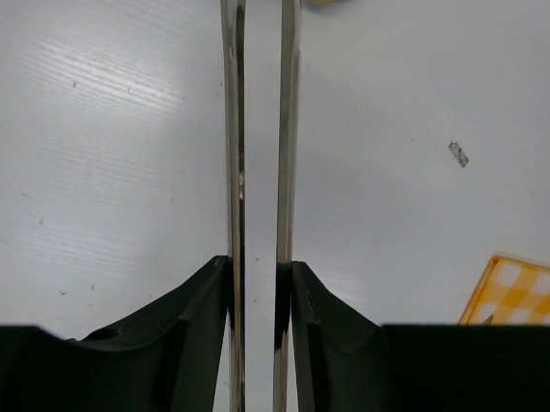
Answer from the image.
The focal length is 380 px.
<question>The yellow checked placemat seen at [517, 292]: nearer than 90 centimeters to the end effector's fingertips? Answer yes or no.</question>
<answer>Yes</answer>
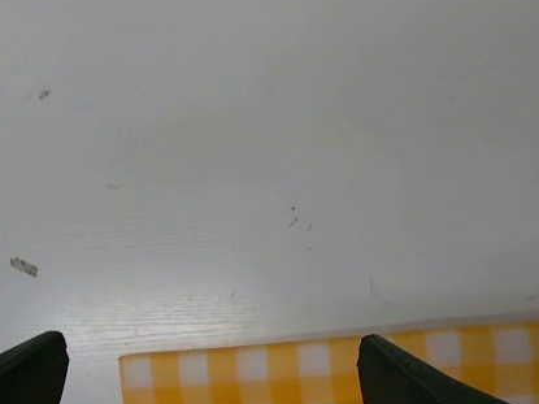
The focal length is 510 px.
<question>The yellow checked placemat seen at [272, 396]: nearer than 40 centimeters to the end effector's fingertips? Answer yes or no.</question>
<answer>Yes</answer>
